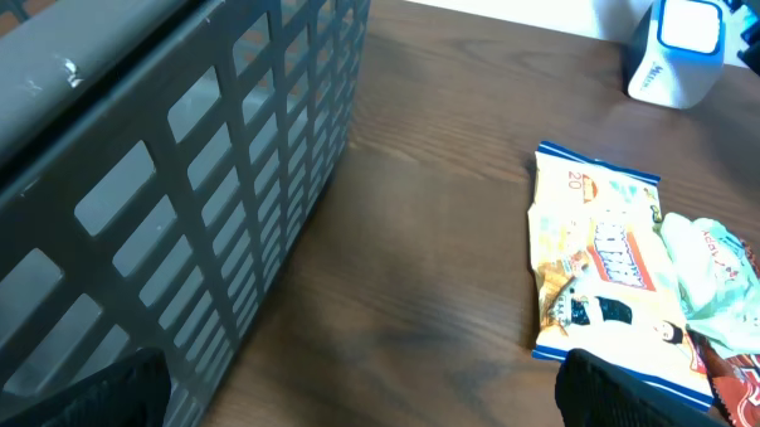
Q: Would the gripper still be short of the snack bag at (610, 310) after advancing 400 mm in the direction it points? Answer in JSON.
A: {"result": false}
Q: So is the snack bag at (610, 310) left of the fingers, or right of them? Answer in JSON.
A: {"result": "right"}
